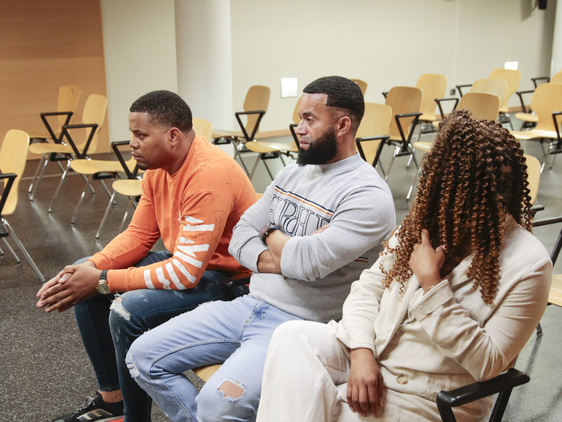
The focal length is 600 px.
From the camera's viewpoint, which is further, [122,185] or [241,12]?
[241,12]

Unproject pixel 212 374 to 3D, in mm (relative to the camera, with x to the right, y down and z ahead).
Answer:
(-186, 447, 1649)

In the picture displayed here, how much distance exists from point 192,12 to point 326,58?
3.39 m

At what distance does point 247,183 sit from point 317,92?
427 mm

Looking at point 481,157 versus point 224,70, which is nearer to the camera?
point 481,157

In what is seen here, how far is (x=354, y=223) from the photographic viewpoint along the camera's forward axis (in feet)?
5.57

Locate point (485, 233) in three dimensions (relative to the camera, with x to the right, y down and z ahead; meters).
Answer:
(0.44, 0.05, 1.31)

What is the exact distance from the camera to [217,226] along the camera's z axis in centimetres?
192

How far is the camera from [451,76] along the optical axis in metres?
10.4

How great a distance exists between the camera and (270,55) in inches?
331

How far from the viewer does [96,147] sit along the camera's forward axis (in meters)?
7.55

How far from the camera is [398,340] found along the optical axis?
141cm

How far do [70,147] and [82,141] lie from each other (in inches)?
54.0

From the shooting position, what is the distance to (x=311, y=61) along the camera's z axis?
8768mm

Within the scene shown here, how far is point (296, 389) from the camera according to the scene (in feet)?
4.34

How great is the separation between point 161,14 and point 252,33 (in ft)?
4.00

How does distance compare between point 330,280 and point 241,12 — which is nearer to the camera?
point 330,280

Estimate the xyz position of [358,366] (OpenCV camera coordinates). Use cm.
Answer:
(18, 35, 137)

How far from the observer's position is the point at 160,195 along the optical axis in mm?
2138

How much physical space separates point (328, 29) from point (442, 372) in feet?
26.5

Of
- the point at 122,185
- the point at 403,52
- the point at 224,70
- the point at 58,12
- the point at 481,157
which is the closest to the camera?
the point at 481,157

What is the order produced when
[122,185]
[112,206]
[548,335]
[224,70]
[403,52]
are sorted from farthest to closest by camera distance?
1. [403,52]
2. [224,70]
3. [112,206]
4. [122,185]
5. [548,335]

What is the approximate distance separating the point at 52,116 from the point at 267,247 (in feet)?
20.6
